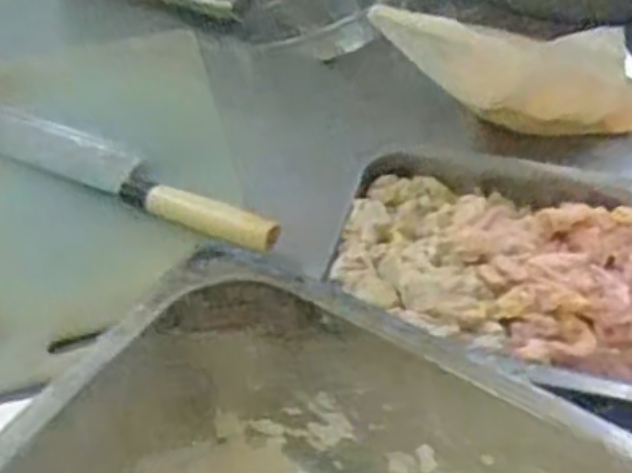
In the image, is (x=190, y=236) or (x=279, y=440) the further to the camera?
(x=190, y=236)

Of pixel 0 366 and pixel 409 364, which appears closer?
pixel 409 364

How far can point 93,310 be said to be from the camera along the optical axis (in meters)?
0.66

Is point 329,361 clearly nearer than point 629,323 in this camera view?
Yes

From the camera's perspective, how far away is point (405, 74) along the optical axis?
2.660 feet

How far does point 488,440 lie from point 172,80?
0.48 meters

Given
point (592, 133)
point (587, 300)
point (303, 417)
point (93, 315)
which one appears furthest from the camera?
point (592, 133)

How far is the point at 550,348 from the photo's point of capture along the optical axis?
57.2cm

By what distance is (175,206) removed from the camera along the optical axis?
68.3 cm

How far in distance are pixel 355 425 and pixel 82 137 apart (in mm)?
367

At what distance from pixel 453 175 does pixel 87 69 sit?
33.4 centimetres

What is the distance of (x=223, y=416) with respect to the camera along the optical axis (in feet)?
1.76

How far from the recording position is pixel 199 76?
801 millimetres

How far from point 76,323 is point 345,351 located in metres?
0.24

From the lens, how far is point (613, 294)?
1.928ft

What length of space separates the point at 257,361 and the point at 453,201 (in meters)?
0.23

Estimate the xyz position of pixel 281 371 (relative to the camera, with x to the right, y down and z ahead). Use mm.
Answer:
(-19, 74, 519)

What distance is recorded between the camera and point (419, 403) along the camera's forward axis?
1.518ft

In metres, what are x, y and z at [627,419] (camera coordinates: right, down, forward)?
(0.197, 0.116, 0.587)

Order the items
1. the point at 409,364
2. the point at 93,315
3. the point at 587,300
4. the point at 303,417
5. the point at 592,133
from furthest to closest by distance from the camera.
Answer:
the point at 592,133
the point at 93,315
the point at 587,300
the point at 303,417
the point at 409,364

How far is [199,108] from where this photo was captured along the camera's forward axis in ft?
2.74

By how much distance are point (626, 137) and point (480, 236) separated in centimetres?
20.0

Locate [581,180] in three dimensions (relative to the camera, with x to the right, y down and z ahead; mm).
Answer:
(190, -40, 662)
